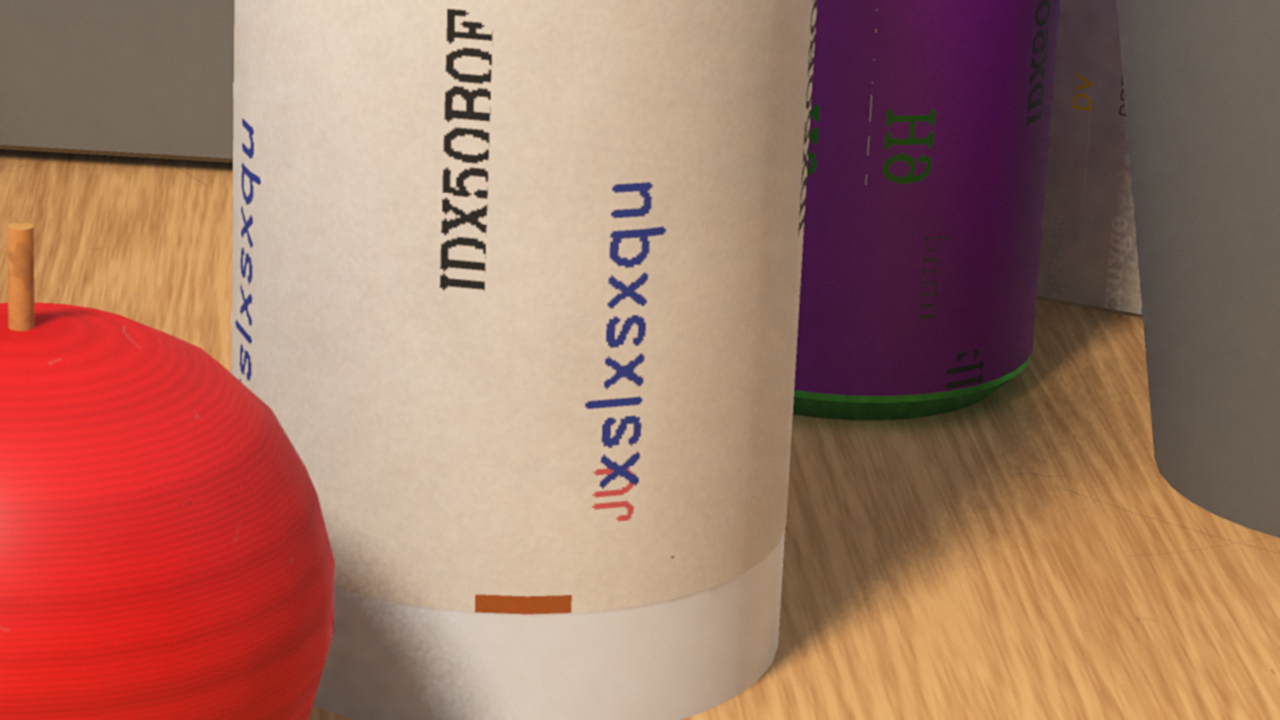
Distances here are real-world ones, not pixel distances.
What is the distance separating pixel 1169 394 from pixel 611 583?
0.11 metres

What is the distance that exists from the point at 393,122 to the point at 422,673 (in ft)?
0.20

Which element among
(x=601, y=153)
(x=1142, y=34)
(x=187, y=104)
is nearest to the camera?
(x=601, y=153)

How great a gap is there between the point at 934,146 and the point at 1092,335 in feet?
0.21

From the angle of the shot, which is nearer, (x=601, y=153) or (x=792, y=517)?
(x=601, y=153)

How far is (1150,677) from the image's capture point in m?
0.44

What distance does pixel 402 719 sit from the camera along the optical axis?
1.381ft

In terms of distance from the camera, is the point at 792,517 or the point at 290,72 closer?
the point at 290,72

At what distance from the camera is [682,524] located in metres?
0.42

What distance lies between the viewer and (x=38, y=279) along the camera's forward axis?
1.853 ft

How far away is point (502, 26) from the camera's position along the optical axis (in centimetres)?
39.4

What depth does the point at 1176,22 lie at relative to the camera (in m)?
0.47

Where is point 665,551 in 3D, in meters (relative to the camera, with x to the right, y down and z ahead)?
(0.003, 0.021, 0.418)

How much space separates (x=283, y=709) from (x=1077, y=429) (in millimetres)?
181

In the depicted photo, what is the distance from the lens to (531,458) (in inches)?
16.11

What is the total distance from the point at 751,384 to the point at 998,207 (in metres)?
0.10

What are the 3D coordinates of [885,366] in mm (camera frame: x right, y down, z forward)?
(33, 1, 516)

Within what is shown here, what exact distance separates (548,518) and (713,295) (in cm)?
3.0

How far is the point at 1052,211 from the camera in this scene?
0.57 meters

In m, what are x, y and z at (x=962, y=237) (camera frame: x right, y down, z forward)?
(0.043, -0.016, 0.513)

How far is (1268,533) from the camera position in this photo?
488 mm

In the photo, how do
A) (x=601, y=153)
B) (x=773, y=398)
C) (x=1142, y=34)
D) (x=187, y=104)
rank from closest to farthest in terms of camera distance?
(x=601, y=153)
(x=773, y=398)
(x=1142, y=34)
(x=187, y=104)
